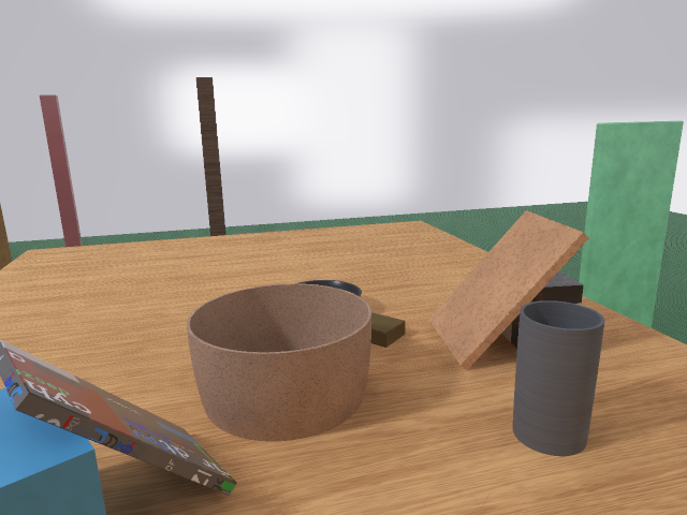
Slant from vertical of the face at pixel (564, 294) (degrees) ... 0
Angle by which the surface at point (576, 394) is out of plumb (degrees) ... 1
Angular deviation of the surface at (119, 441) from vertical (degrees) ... 0
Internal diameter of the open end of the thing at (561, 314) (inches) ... 2.0
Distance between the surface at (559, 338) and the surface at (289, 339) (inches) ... 10.4
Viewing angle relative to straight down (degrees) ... 74
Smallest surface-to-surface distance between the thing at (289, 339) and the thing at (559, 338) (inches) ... 4.4
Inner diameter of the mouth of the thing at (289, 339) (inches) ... 5.8
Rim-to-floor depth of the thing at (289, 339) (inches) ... 2.6
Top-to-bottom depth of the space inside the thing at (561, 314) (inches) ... 3.5
